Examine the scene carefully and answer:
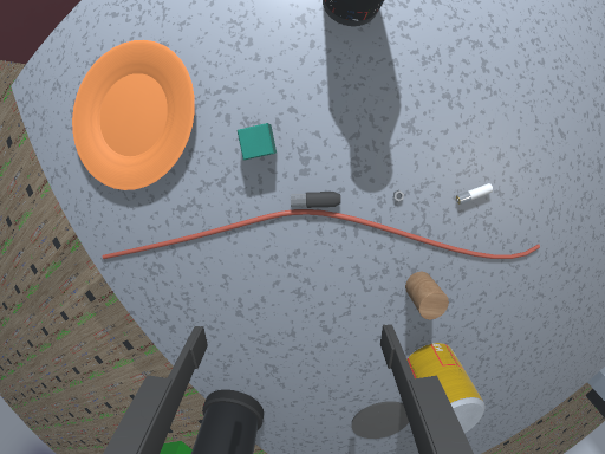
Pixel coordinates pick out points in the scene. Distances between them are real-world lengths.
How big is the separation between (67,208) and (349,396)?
1.490ft

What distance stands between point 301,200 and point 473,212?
0.190 m

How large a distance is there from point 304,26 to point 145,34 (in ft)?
0.565

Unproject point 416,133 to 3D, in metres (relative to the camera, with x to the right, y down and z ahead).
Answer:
(0.114, -0.094, 0.278)

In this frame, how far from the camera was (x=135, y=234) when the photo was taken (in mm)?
313

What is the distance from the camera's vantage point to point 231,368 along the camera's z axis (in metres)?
0.362

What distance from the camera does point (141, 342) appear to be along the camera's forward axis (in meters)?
1.481

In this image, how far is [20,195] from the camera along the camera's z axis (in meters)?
1.255

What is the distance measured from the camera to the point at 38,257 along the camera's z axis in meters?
1.361

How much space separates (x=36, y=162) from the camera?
3.944ft

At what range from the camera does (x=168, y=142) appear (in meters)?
0.274

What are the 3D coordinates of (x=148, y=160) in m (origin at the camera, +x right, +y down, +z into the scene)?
(-0.160, -0.069, 0.281)

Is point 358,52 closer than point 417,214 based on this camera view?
Yes

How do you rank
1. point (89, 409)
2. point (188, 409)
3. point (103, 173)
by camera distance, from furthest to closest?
1. point (89, 409)
2. point (188, 409)
3. point (103, 173)

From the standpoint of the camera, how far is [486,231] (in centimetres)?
30.4

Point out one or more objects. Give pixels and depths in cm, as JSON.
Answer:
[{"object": "cylinder", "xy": [427, 296], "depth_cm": 27.1}, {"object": "coaster", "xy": [379, 420], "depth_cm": 38.3}, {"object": "can", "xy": [451, 381], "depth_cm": 27.1}, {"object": "battery", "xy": [474, 194], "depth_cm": 28.2}, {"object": "plate", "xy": [134, 115], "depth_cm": 27.3}, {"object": "block", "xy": [257, 141], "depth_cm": 25.7}]

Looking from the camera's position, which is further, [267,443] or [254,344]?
[267,443]

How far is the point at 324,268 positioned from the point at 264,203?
0.093 metres
